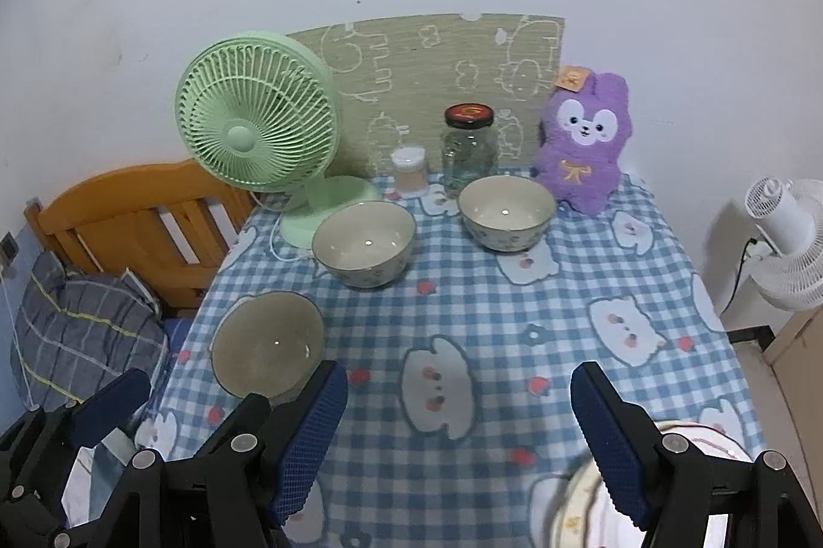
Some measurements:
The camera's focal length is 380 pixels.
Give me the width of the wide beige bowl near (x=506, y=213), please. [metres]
0.118 metres.
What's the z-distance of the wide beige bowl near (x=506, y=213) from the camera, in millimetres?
505 millimetres.
